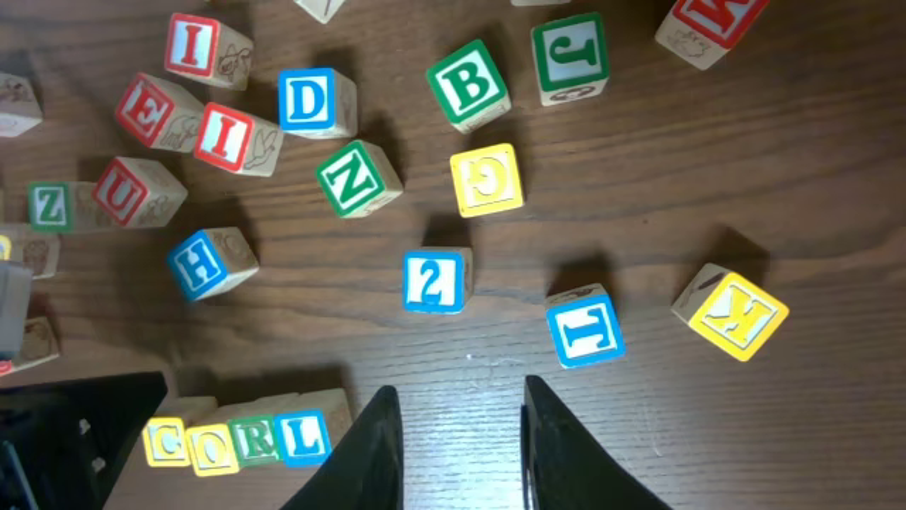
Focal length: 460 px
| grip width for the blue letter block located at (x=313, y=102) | 0.04 m. |
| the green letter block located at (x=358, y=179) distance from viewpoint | 0.23 m. |
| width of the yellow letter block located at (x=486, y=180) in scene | 0.03 m. |
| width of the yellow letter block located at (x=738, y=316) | 0.03 m. |
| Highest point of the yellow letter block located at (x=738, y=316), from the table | 0.03 m. |
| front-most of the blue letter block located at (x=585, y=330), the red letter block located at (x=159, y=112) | The blue letter block. |
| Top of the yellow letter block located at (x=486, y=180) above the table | 0.03 m. |
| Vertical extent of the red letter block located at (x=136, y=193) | 0.03 m. |
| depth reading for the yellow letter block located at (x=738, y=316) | 0.20 m. |
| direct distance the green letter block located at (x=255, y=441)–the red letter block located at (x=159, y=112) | 0.19 m. |
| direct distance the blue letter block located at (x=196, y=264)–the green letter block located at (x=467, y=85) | 0.17 m. |
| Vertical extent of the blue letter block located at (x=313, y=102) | 0.03 m. |
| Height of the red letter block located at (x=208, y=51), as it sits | 0.03 m. |
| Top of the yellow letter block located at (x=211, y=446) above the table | 0.03 m. |
